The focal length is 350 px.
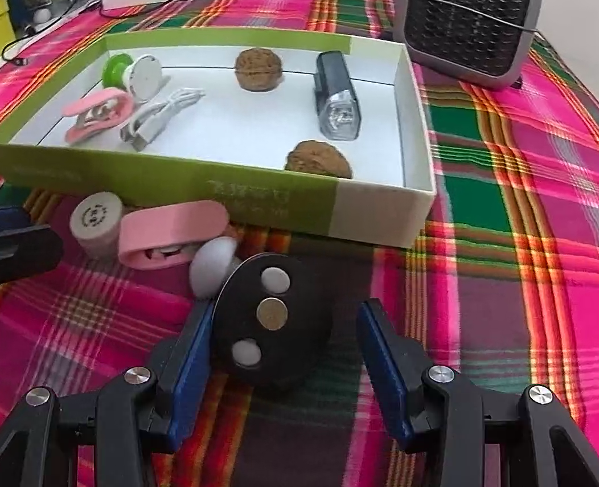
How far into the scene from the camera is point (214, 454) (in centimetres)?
10.0

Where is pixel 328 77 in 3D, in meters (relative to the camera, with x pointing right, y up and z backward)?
(0.017, 0.094, -0.183)

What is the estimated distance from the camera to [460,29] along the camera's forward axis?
0.210m

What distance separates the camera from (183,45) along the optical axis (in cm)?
22.3

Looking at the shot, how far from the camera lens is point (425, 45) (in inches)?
9.15

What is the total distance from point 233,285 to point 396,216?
2.59 inches

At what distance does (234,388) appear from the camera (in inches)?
4.50

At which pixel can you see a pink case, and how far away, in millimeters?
[173,232], 124 millimeters

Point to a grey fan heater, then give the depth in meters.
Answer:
[472, 3], 0.190 meters

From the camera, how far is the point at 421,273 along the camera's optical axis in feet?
0.472

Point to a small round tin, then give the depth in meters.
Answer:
(94, 221), 0.131 meters

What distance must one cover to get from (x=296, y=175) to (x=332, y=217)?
2.5cm

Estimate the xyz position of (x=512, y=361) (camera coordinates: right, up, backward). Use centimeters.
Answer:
(8.8, -5.0, -12.0)

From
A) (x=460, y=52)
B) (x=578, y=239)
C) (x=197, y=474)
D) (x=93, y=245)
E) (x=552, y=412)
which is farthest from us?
(x=460, y=52)

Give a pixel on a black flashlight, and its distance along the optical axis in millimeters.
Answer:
(336, 99), 168 millimeters

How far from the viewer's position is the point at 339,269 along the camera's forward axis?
0.473ft

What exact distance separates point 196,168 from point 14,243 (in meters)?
0.077

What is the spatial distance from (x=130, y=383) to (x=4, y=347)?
0.099 metres

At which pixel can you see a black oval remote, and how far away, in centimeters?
(270, 330), 10.8 centimeters

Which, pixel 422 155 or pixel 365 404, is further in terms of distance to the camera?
pixel 422 155

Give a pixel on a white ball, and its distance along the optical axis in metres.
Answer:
(212,265), 0.117 metres

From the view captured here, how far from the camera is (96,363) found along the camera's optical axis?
0.374 ft

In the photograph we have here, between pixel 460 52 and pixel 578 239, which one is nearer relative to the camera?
pixel 578 239
